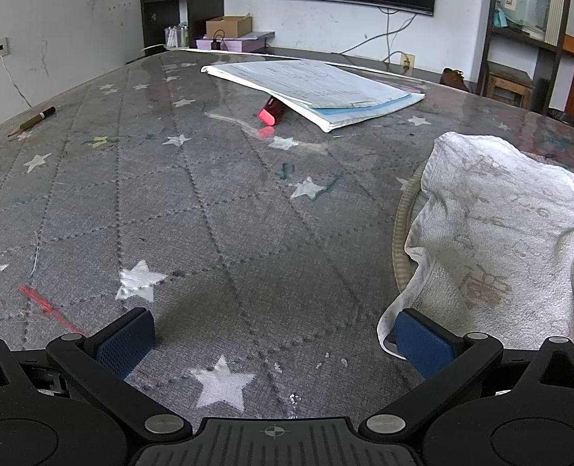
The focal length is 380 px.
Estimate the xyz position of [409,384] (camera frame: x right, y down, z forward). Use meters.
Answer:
(0.049, 0.060, 0.135)

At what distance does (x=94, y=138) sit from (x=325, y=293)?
260 millimetres

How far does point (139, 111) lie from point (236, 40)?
1.865 m

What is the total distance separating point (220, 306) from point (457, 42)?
2.195 meters

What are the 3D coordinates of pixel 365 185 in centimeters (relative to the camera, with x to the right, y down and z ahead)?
(5.4, -3.2, 25.1)

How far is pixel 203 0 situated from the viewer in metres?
1.960

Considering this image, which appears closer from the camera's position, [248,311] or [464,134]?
[248,311]

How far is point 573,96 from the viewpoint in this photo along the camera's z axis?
1.578 m

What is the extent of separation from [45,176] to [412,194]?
277mm

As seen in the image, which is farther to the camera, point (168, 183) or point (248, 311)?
point (168, 183)

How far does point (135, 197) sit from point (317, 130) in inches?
6.58

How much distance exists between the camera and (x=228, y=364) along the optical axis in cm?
14.1

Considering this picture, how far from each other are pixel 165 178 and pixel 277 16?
7.330ft

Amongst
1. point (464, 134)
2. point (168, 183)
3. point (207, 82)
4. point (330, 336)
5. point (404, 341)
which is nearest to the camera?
point (404, 341)

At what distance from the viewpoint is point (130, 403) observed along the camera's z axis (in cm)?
6.5

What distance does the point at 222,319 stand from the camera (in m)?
0.159

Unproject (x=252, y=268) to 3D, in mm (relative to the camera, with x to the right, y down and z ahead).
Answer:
(-17, 17, 185)

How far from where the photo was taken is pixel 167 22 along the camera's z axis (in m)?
2.047

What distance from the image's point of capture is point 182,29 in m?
2.027

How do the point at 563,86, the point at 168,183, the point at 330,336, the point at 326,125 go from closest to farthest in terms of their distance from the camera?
the point at 330,336 → the point at 168,183 → the point at 326,125 → the point at 563,86

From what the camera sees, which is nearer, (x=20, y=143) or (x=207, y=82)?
(x=20, y=143)

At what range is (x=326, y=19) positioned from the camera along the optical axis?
1.985m

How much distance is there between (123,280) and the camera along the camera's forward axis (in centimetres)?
17.3
